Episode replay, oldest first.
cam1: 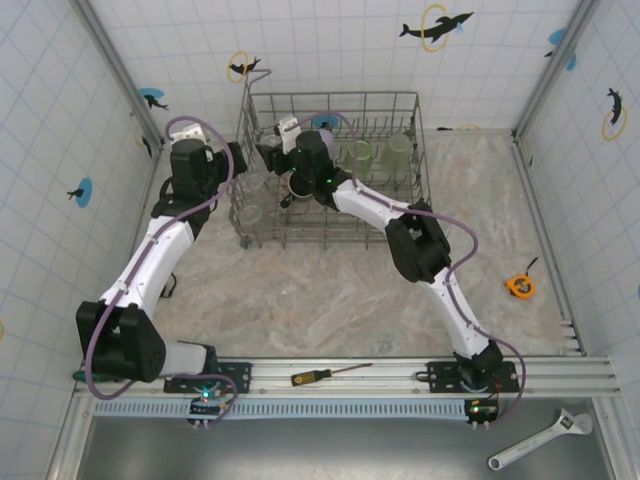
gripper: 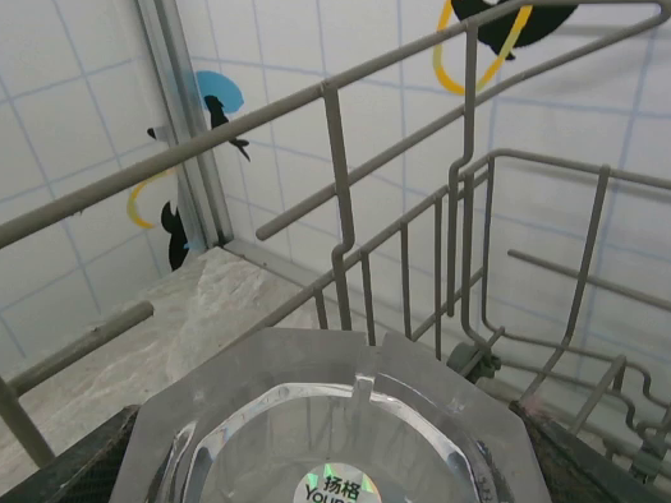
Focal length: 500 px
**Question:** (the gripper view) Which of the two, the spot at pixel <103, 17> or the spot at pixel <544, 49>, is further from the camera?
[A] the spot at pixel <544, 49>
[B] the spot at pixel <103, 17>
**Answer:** [B]

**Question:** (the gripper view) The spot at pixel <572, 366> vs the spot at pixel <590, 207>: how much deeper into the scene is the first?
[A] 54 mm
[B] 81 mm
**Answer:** [A]

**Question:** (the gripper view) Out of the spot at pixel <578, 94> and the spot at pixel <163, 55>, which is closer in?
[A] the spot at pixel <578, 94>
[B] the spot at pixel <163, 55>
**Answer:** [A]

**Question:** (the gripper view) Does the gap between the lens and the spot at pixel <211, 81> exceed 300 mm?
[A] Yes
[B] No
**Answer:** [A]

